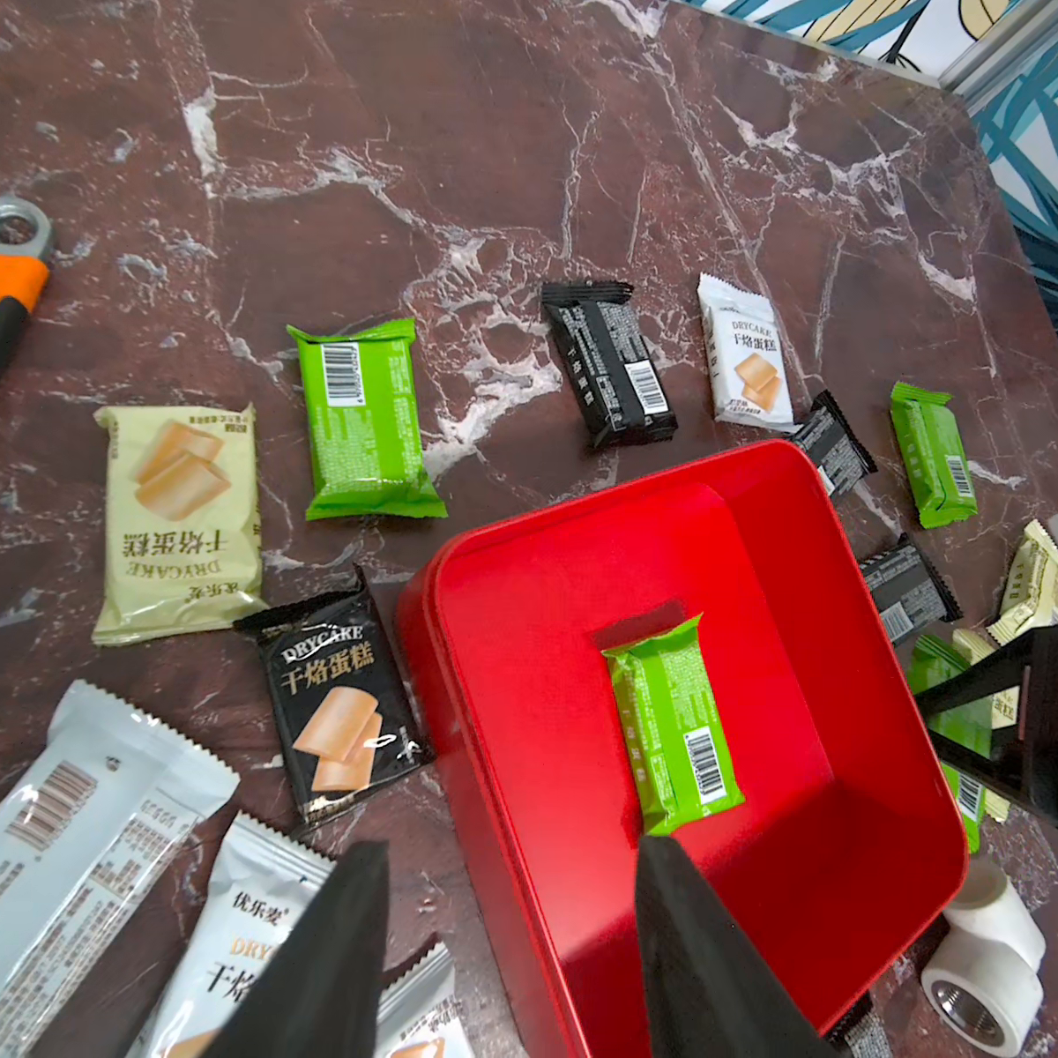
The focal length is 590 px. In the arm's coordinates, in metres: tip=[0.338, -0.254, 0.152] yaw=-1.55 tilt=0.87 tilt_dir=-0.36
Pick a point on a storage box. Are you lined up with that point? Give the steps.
Storage box: pixel (537, 642)
Spot straight below the gripper: (365, 796)
Offset right in the image ≈ 0.070 m
Offset up in the image ≈ 0.054 m
Image right, in the arm's axes = (cos(yaw), sin(yaw)) = (cos(-1.55), sin(-1.55)) = (0.021, -1.000)
Image up, in the arm's axes = (-sin(yaw), cos(yaw)) = (1.000, 0.021)
Move = offset right · image right + offset up · image up = 0.070 · (0.021, -1.000) + 0.054 · (1.000, 0.021) = (0.055, -0.069) m
Target = tip + move = (0.338, -0.254) + (0.055, -0.069) = (0.393, -0.323) m
Distance to move = √(0.055² + (-0.069)²) = 0.088 m
Lined up (within 0.02 m)? 0.088 ≥ 0.02, so no
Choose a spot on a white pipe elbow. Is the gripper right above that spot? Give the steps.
White pipe elbow: pixel (985, 953)
Spot straight below the gripper: (365, 796)
Offset right in the image ≈ 0.284 m
Offset up in the image ≈ -0.070 m
Image right, in the arm's axes = (cos(yaw), sin(yaw)) = (cos(-1.55), sin(-1.55)) = (0.021, -1.000)
Image up, in the arm's axes = (-sin(yaw), cos(yaw)) = (1.000, 0.021)
Move = offset right · image right + offset up · image up = 0.284 · (0.021, -1.000) + (-0.070) · (1.000, 0.021) = (-0.064, -0.285) m
Target = tip + move = (0.338, -0.254) + (-0.064, -0.285) = (0.274, -0.539) m
Distance to move = √((-0.064)² + (-0.285)²) = 0.292 m
Lined up (within 0.02 m)? 0.292 ≥ 0.02, so no
